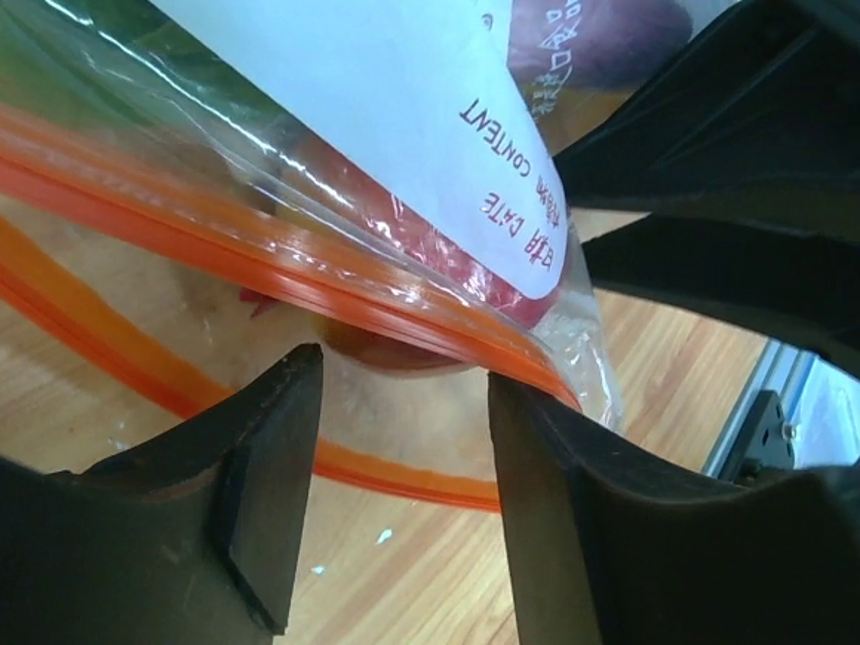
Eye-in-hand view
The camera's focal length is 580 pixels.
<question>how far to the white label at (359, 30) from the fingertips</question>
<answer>8.6 cm</answer>
